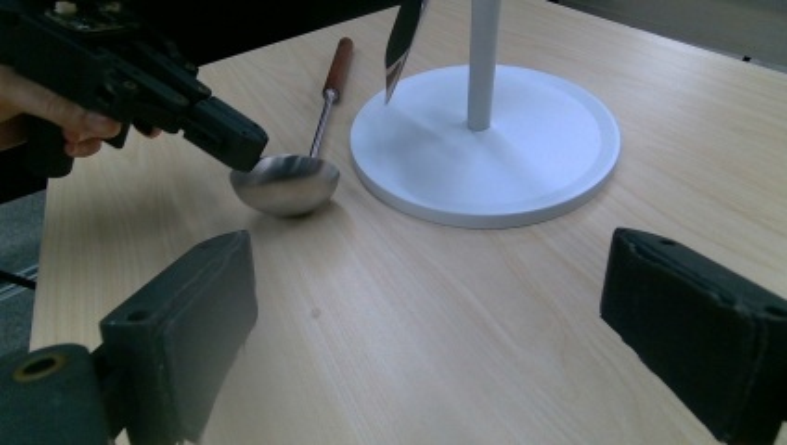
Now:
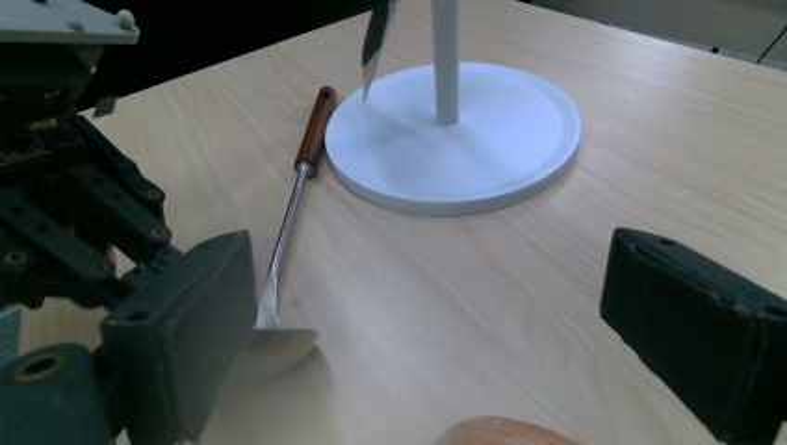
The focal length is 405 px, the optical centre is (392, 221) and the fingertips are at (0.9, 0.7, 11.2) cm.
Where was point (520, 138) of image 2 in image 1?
[555, 149]
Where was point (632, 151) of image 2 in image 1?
[674, 168]
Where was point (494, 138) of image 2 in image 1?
[527, 148]
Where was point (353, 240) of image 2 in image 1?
[377, 249]
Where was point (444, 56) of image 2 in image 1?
[480, 57]
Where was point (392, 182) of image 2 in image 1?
[419, 190]
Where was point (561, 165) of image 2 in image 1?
[599, 181]
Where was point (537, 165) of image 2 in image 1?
[573, 180]
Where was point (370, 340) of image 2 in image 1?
[393, 358]
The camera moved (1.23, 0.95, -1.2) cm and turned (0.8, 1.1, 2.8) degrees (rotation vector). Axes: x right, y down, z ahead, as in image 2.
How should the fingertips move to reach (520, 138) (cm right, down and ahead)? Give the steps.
Match in image 1: (555, 149)
Lens distortion: small
Corrected for the turn = (555, 149) rotated by (-0.8, -1.1, -2.8) degrees = (542, 148)
Parallax in x = 542 - 520 = 22 px
Pixels from centre = 542 - 392 = 150 px
Depth = (focal length * move right - pixels from centre * move ahead) / parallax = (405 * 1.23 - 150 * (-1.2)) / 22 = (498.15 - (-180)) / 22 = 678.15 / 22 = 30.8 cm
Right of the camera = (x - centre x) * depth / focal length = (520 - 392) * 30.8 / 405 = 9.7 cm
Down from the camera = (y - centre y) * depth / focal length = (138 - 221) * 30.8 / 405 = -6.3 cm
Offset = (right, down, depth) - fingertips = (9.7, -6.3, 30.8) - (0.9, 0.7, 11.2) = (8.8, -7.0, 19.6) cm
If I closed now, would that point be between the fingertips? no
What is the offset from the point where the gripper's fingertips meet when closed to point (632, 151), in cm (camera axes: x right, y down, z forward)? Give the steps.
Match in image 1: (674, 168)
Lens distortion: small
Corrected for the turn = (674, 168) rotated by (-0.8, -1.1, -2.8) degrees = (659, 161)
Parallax in x = 659 - 632 = 27 px
Pixels from centre = 659 - 392 = 267 px
Depth = (focal length * move right - pixels from centre * move ahead) / parallax = (405 * 1.23 - 267 * (-1.2)) / 27 = (498.15 - (-320.4)) / 27 = 818.55 / 27 = 30.3 cm
Right of the camera: about 18.1 cm
Down from the camera: about -5.4 cm
Offset = (right, down, depth) - fingertips = (18.1, -5.4, 30.3) - (0.9, 0.7, 11.2) = (17.2, -6.1, 19.1) cm
If I closed now, would that point be between the fingertips? no
